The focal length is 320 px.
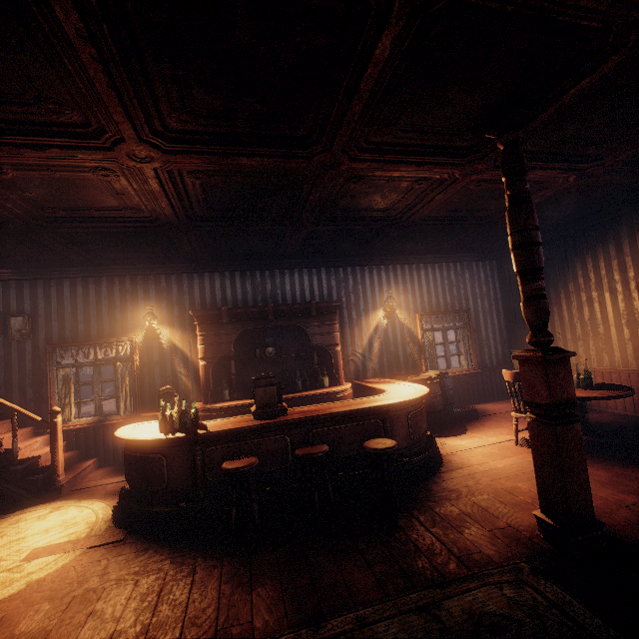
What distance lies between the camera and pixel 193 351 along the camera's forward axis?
269 inches

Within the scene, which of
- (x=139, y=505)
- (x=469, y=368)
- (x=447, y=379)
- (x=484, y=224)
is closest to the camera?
(x=139, y=505)

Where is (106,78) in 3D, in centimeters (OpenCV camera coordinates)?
(-150, -170, 225)

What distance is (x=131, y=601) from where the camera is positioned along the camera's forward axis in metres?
2.62

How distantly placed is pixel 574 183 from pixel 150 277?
7764mm

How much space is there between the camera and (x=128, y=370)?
21.2 feet

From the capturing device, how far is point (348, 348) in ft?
25.1

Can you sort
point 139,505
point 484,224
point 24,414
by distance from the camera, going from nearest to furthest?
point 139,505, point 24,414, point 484,224

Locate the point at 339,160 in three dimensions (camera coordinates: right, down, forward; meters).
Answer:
(0.23, -1.78, 3.56)

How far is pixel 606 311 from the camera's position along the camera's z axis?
636cm

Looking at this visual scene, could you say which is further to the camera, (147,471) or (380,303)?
(380,303)

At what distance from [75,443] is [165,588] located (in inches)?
188

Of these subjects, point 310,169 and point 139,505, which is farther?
point 139,505

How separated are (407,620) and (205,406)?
4.89 m

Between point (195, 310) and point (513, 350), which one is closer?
point (195, 310)

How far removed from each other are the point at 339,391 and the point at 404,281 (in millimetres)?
3393

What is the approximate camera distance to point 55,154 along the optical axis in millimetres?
2990

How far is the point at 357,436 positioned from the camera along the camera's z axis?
4559 millimetres

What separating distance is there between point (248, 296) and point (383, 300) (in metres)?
3.32

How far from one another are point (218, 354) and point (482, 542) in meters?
5.27

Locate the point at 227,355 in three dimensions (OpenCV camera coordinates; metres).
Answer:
(-2.00, 0.79, 6.93)

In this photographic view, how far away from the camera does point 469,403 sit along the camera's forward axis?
8.24 meters

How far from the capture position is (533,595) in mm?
2252
